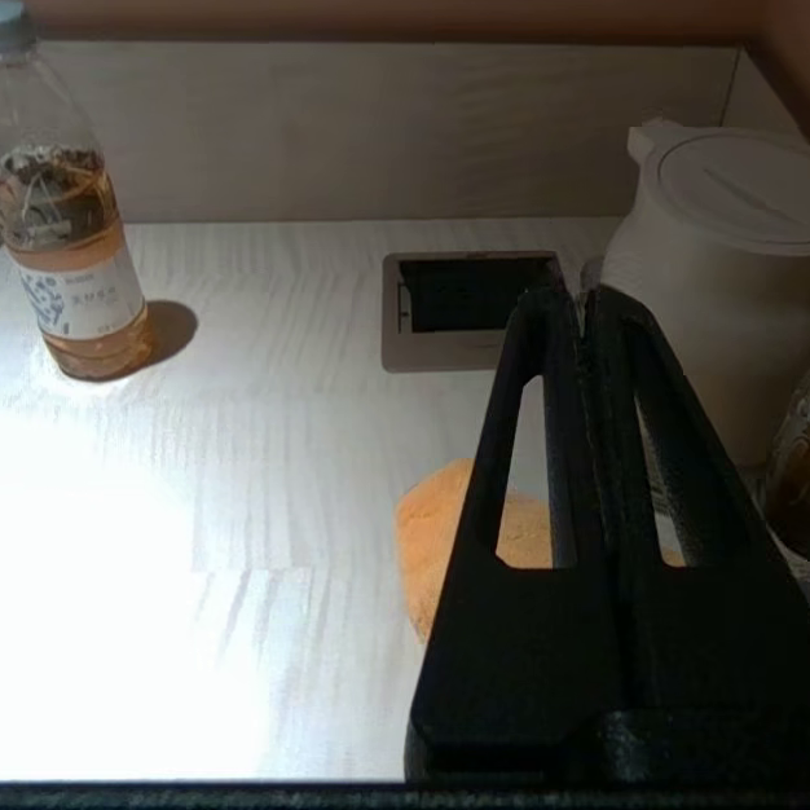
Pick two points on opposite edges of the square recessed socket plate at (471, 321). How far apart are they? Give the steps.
Physical size ≈ 8.5 cm
Opposite edges: (470, 253), (472, 369)
Size in pixels = √((472 - 470)² + (369 - 253)²) = 116 px
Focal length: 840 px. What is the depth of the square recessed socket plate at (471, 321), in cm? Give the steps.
Depth = focal length · physical size / size in pixels = 840 · 8.5 / 116 = 61.6 cm
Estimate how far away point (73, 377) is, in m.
0.546
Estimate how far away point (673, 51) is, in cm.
62.0
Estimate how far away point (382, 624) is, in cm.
43.2
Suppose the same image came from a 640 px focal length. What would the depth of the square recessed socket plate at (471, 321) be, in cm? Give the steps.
Depth = focal length · physical size / size in pixels = 640 · 8.5 / 116 = 46.9 cm
